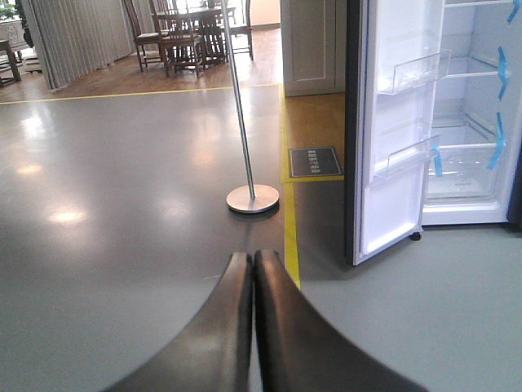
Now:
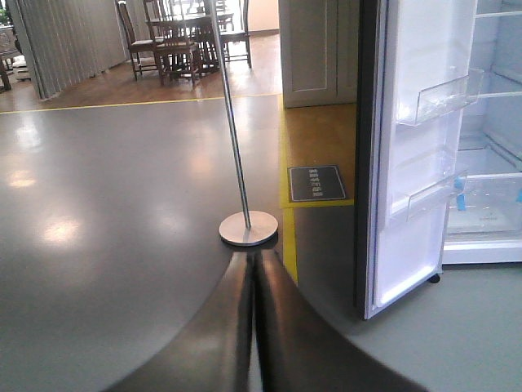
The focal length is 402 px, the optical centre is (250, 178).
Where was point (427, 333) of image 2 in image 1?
[406, 277]
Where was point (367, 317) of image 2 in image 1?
[355, 263]
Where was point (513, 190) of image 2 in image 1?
[484, 158]
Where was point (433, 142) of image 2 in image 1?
[411, 113]
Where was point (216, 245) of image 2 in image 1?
[223, 213]
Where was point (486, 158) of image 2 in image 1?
[465, 134]
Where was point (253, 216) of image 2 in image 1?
[256, 189]
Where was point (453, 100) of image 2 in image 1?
[427, 75]
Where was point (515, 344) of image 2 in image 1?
[481, 285]
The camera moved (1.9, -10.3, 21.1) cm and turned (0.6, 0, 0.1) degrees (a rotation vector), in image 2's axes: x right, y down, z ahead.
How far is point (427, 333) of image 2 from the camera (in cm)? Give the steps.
Match in image 1: (406, 277)
Lens distortion: small
Corrected for the turn = (406, 277) rotated by (-0.6, 0, -0.1) degrees = (407, 281)
Shift in y = 281 - 333 = -52 px
Pixels from centre = 281 - 178 = 103 px
Depth = (focal length × move down - pixels from centre × move ahead) / shift = (402 × (-10.3) - 103 × 21.1) / (-52) = (-4140.6 - 2173.3) / (-52) = -6313.9 / (-52) = 121.4 cm
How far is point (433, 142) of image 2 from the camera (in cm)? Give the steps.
Match in image 1: (411, 113)
Lens distortion: small
Corrected for the turn = (411, 113) rotated by (-0.6, 0, -0.1) degrees = (411, 117)
Shift in y = 117 - 142 = -25 px
Pixels from centre = 117 - 178 = -61 px
Depth = (focal length × move down - pixels from centre × move ahead) / shift = (402 × (-10.3) - (-61) × 21.1) / (-25) = (-4140.6 - (-1287.1)) / (-25) = -2853.5 / (-25) = 114.1 cm
